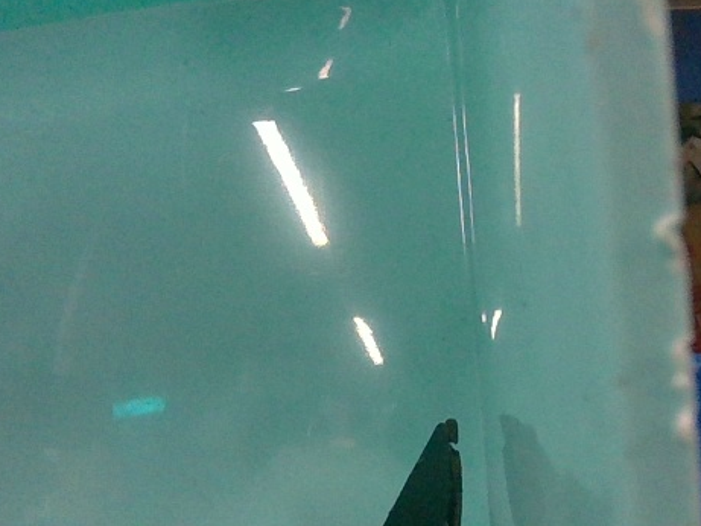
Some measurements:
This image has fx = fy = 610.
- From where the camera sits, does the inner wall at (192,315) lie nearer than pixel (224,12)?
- no
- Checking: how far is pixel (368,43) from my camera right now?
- I'd estimate 13.9 centimeters.
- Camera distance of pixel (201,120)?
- 15.6 centimeters, roughly.
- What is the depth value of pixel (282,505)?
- About 15.4 centimeters.
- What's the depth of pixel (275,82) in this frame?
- 15.0 centimeters, roughly.
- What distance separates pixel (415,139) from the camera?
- About 13.8 centimeters.
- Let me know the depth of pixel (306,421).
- The depth is 15.3 centimeters.
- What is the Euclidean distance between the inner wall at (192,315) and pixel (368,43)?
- The distance is about 8.2 centimeters.
